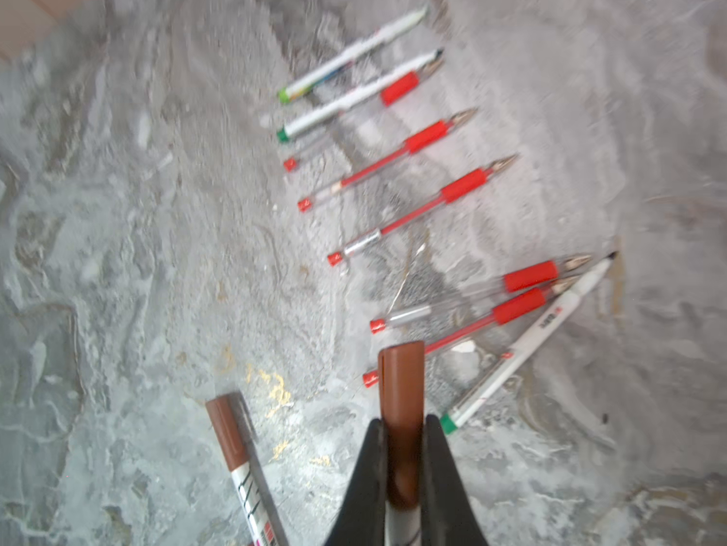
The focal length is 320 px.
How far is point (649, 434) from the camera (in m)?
0.17
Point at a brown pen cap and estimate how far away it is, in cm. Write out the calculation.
Location: (399, 358)
Edge pixels: (401, 344), (401, 509)
Size in the image = 509 - 344 = 165 px
Real size ≈ 4.1 cm
Depth = focal length · real size / size in the image = 320 · 4.1 / 165 = 8.0 cm
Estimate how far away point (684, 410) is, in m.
0.17
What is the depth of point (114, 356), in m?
0.23
